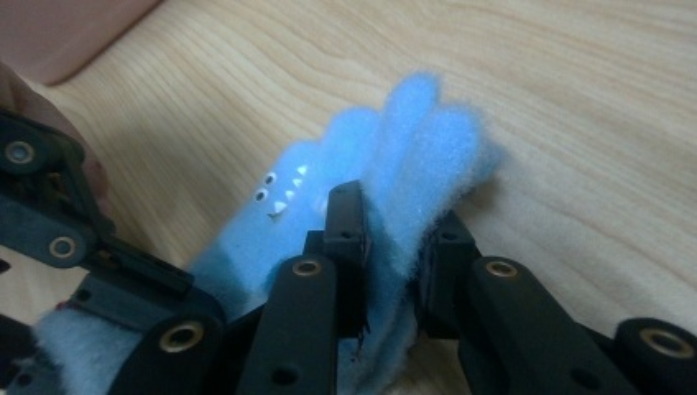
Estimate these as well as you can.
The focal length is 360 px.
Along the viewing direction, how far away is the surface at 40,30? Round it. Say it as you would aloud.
Twenty centimetres.
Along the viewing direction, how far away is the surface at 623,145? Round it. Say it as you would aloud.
Eleven centimetres.
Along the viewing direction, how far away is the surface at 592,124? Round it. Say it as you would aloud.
Twelve centimetres.
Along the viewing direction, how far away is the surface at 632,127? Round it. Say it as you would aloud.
Eleven centimetres.
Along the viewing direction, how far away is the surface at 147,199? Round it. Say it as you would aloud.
Sixteen centimetres.
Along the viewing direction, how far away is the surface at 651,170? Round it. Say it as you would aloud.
Ten centimetres.
